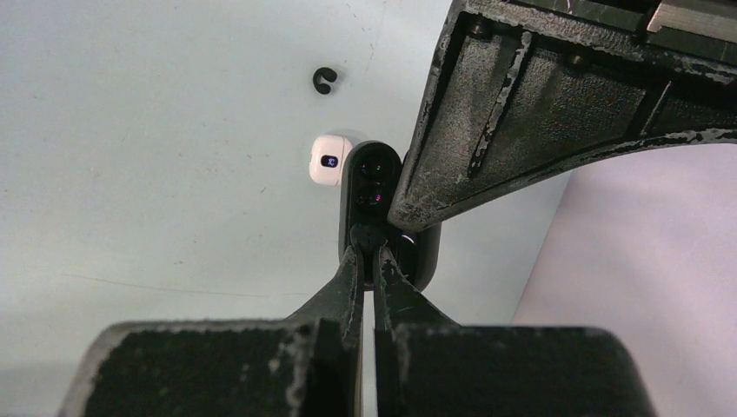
[request] what depth is the point at <517, 229> at
[reply] 582 millimeters.
[request] what depth is the point at <454, 270> at
[reply] 544 millimeters.
[request] what depth is the point at <476, 286> at
[reply] 574 millimeters.
[request] what depth is the point at <202, 264> at
[reply] 384 millimeters.
